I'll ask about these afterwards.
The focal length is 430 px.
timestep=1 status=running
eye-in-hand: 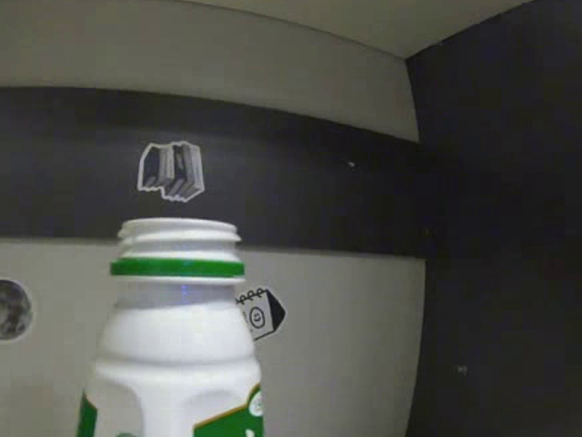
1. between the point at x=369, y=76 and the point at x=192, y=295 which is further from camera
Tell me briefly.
My answer is the point at x=369, y=76.
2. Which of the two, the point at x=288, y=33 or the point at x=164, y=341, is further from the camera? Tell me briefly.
The point at x=288, y=33 is more distant.
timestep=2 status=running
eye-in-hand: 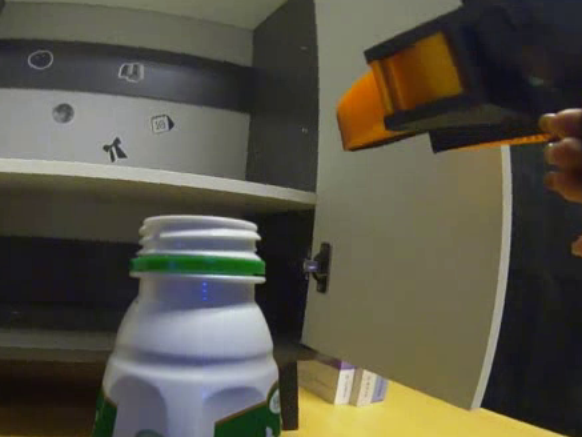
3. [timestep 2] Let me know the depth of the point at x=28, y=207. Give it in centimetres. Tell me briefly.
Close to 58.6cm.
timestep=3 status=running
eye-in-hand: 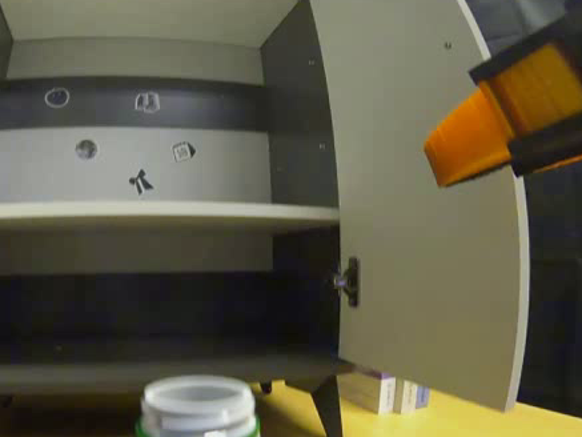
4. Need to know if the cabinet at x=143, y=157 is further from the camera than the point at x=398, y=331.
Yep.
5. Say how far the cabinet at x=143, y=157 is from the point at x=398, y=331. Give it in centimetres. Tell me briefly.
Somewhere around 53.6cm.
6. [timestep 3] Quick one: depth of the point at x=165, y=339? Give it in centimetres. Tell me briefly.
It's about 62.4cm away.
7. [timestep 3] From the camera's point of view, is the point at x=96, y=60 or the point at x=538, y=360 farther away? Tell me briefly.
The point at x=538, y=360 is the farther one.
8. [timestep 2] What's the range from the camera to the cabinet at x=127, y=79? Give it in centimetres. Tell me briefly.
Close to 69.3cm.
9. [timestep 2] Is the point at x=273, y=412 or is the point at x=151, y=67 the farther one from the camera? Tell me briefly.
My answer is the point at x=151, y=67.
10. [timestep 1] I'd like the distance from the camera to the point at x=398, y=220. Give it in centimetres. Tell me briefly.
Somewhere near 34.6cm.
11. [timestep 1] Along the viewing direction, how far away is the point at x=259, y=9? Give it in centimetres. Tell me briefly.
Somewhere near 32.8cm.
